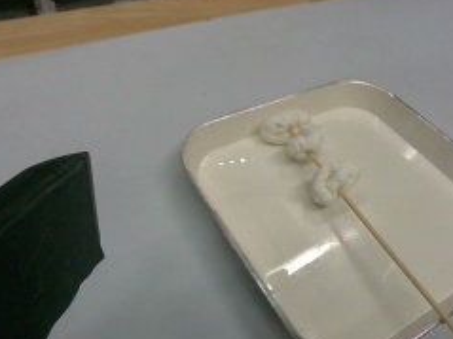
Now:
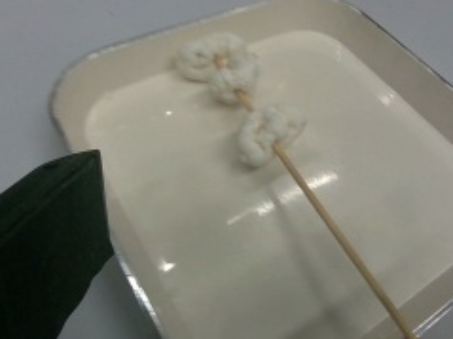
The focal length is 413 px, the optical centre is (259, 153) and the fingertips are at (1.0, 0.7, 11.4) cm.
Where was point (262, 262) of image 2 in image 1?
[334, 271]
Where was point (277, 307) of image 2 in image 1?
[348, 303]
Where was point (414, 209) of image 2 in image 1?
[442, 238]
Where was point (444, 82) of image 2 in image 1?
out of view
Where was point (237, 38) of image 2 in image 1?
[305, 113]
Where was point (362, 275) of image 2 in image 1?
[410, 279]
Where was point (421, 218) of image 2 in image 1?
[448, 245]
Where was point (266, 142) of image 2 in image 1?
[333, 188]
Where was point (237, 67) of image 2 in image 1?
[309, 134]
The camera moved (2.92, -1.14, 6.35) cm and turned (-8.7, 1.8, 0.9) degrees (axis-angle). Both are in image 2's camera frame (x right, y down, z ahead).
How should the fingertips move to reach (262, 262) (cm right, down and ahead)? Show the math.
Match in image 1: (334, 271)
Lens distortion: small
Without the rotation = (334, 271) rotated by (8.7, -1.8, -0.9) degrees = (320, 204)
Shift in x = 320 - 262 = 58 px
Pixels from centre = 320 - 259 = 61 px
Depth = (focal length · move right - pixels from centre · move ahead) / shift = (413 · 2.92 - 61 · 6.35) / 58 = (1205.96 - 387.35) / 58 = 818.61 / 58 = 14.1 cm
Right of the camera = (x - centre x) · depth / focal length = (262 - 259) · 14.1 / 413 = 0.1 cm
Down from the camera = (y - centre y) · depth / focal length = (262 - 153) · 14.1 / 413 = 3.7 cm
Offset = (right, down, depth) - fingertips = (0.1, 3.7, 14.1) - (1.0, 0.7, 11.4) = (-0.9, 3.0, 2.7) cm
Would closing now pinch that exact spot? no
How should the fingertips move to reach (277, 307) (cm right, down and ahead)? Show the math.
Match in image 1: (348, 303)
Lens distortion: small
Without the rotation = (348, 303) rotated by (8.7, -1.8, -0.9) degrees = (333, 233)
Shift in y = 233 - 307 = -74 px
Pixels from centre = 233 - 153 = 80 px
Depth = (focal length · move down - pixels from centre · move ahead) / shift = (413 · (-1.14) - 80 · 6.35) / (-74) = (-470.82 - 508) / (-74) = -978.82 / (-74) = 13.2 cm
Right of the camera = (x - centre x) · depth / focal length = (277 - 259) · 13.2 / 413 = 0.6 cm
Down from the camera = (y - centre y) · depth / focal length = (307 - 153) · 13.2 / 413 = 4.9 cm
Offset = (right, down, depth) - fingertips = (0.6, 4.9, 13.2) - (1.0, 0.7, 11.4) = (-0.4, 4.2, 1.8) cm
Would closing now pinch that exact spot? no
